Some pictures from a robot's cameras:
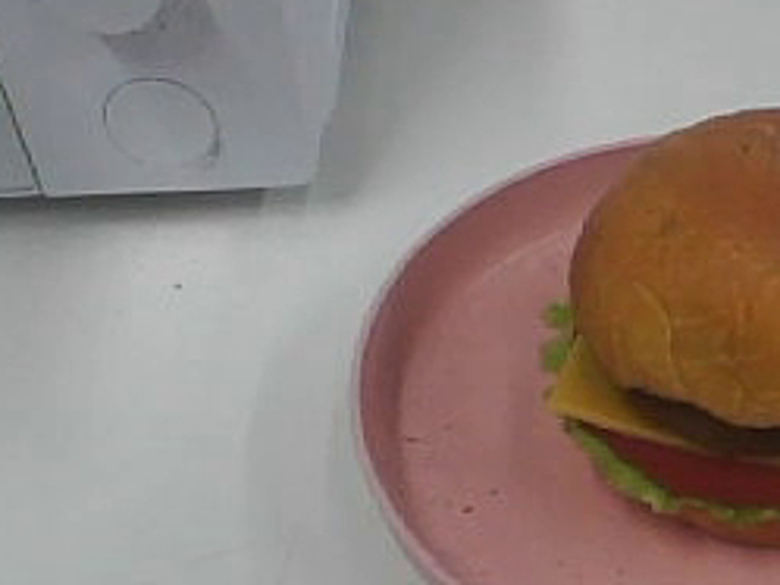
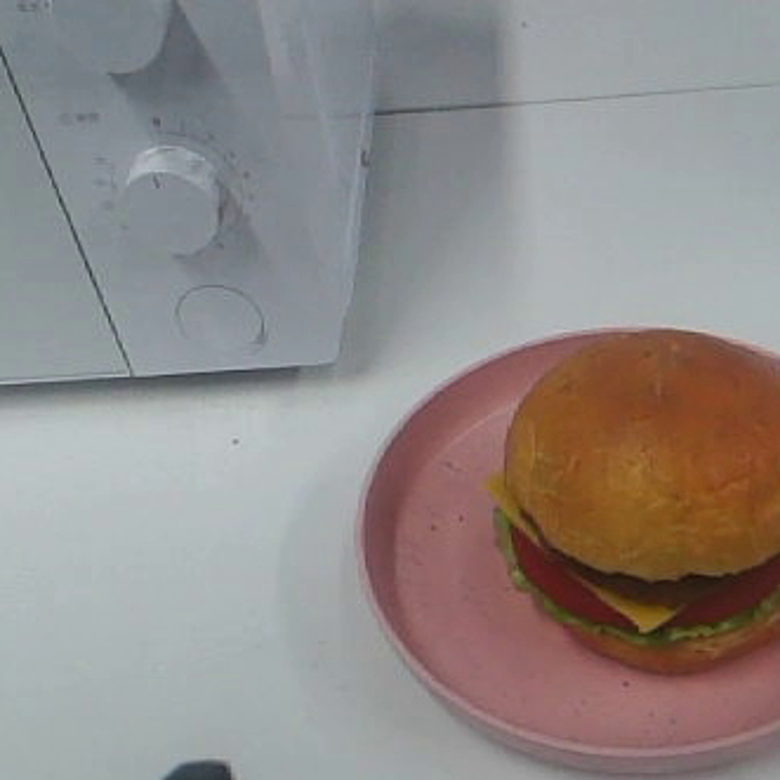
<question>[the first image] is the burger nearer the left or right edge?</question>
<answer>right</answer>
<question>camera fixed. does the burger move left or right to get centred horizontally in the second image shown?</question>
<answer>left</answer>
